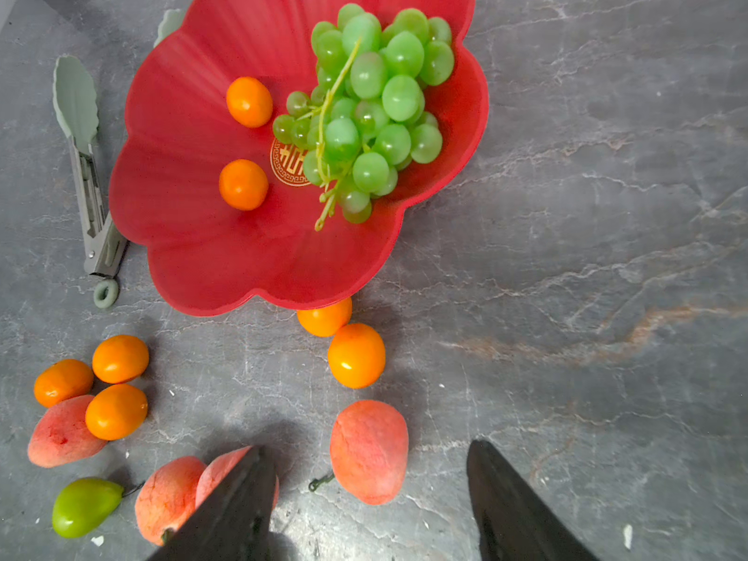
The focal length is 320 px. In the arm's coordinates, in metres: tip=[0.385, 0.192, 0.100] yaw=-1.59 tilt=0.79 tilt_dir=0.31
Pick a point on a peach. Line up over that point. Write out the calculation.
Peach: at (368, 440)
Where the gripper would land: (407, 424)
Offset right in the image ≈ -0.016 m
Offset up in the image ≈ -0.005 m
Image right, in the arm's axes = (cos(yaw), sin(yaw)) = (cos(-1.59), sin(-1.59)) = (-0.019, -1.000)
Image up, in the arm's axes = (-sin(yaw), cos(yaw)) = (1.000, -0.019)
Move = offset right * image right + offset up * image up = -0.016 * (-0.019, -1.000) + (-0.005) * (1.000, -0.019) = (-0.005, 0.016) m
Goal = tip + move = (0.385, 0.192) + (-0.005, 0.016) = (0.380, 0.208) m
Distance to move = sqrt((-0.005)^2 + 0.016^2) = 0.017 m
Lined up before moving (within 0.02 m)? 0.017 < 0.02, so yes
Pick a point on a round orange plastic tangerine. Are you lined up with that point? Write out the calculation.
Round orange plastic tangerine: at (249, 101)
Where the gripper would land: (407, 424)
Offset right in the image ≈ -0.109 m
Offset up in the image ≈ 0.204 m
Image right, in the arm's axes = (cos(yaw), sin(yaw)) = (cos(-1.59), sin(-1.59)) = (-0.019, -1.000)
Image up, in the arm's axes = (-sin(yaw), cos(yaw)) = (1.000, -0.019)
Move = offset right * image right + offset up * image up = -0.109 * (-0.019, -1.000) + 0.204 * (1.000, -0.019) = (0.206, 0.105) m
Goal = tip + move = (0.385, 0.192) + (0.206, 0.105) = (0.591, 0.297) m
Distance to move = sqrt(0.206^2 + 0.105^2) = 0.231 m
Lined up (within 0.02 m)? 0.231 >= 0.02, so no
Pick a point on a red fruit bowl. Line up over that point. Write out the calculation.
Red fruit bowl: at (225, 255)
Where the gripper would land: (407, 424)
Offset right in the image ≈ -0.118 m
Offset up in the image ≈ 0.094 m
Image right, in the arm's axes = (cos(yaw), sin(yaw)) = (cos(-1.59), sin(-1.59)) = (-0.019, -1.000)
Image up, in the arm's axes = (-sin(yaw), cos(yaw)) = (1.000, -0.019)
Move = offset right * image right + offset up * image up = -0.118 * (-0.019, -1.000) + 0.094 * (1.000, -0.019) = (0.096, 0.116) m
Goal = tip + move = (0.385, 0.192) + (0.096, 0.116) = (0.481, 0.308) m
Distance to move = sqrt(0.096^2 + 0.116^2) = 0.151 m
Lined up before moving (within 0.02 m)? 0.151 >= 0.02, so no
